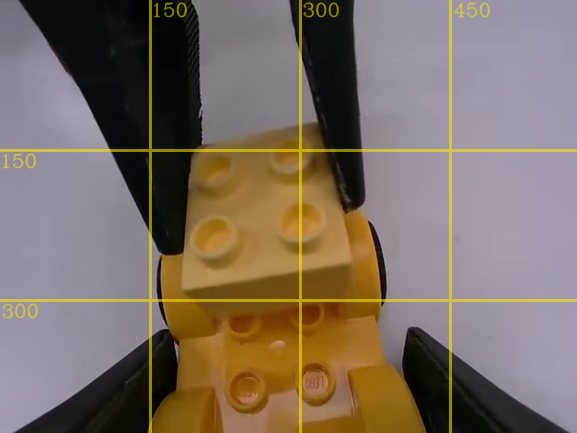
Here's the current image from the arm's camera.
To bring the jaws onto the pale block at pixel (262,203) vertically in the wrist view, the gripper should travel 4 cm up.
